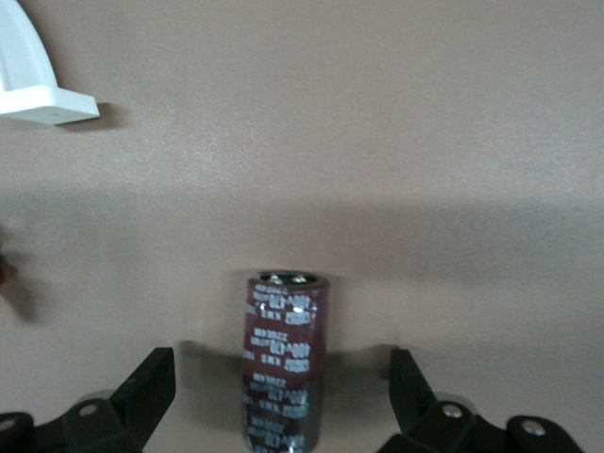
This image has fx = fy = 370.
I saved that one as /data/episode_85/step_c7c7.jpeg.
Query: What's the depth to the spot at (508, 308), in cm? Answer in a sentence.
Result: It's roughly 14.2 cm from the lens.
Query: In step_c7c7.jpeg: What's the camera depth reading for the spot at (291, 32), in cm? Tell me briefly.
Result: About 13.9 cm from the camera.
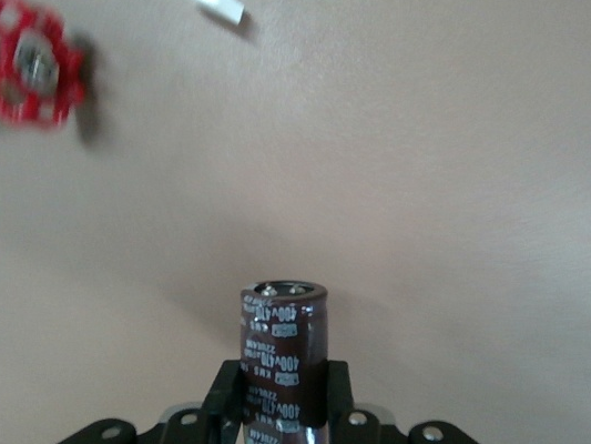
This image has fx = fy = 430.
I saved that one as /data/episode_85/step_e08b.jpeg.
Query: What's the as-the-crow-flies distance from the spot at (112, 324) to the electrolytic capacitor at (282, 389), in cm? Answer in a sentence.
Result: It's about 12.6 cm.
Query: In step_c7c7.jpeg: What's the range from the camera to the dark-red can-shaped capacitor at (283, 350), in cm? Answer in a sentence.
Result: I'd estimate 12.2 cm.
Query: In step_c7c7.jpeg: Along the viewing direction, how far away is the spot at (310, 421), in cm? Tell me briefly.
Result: Around 12.6 cm.
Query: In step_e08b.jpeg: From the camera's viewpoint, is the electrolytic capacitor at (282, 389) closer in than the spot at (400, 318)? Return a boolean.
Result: true
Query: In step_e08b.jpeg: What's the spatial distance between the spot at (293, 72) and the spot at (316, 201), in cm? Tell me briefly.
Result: About 5.8 cm apart.
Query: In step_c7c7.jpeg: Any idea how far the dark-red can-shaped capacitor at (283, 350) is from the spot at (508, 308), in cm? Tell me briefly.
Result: Close to 8.9 cm.
